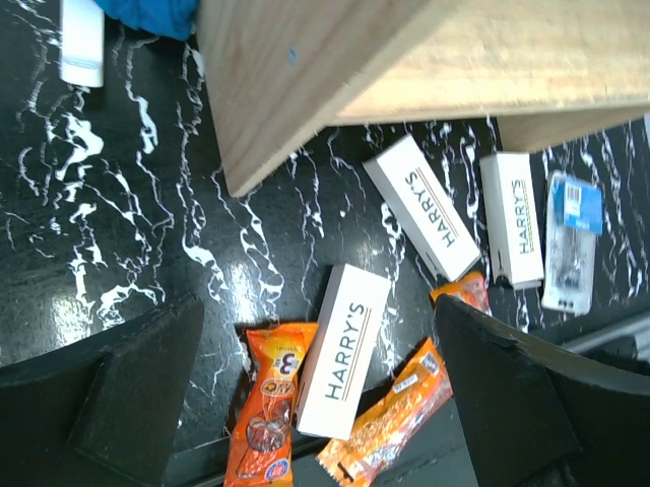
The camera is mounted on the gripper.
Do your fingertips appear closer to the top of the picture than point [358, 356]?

yes

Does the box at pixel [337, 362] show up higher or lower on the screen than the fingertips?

lower

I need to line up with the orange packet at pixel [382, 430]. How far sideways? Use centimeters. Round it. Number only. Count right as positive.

6

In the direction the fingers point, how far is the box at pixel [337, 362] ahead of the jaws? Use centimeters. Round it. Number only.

8

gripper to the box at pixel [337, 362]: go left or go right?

right

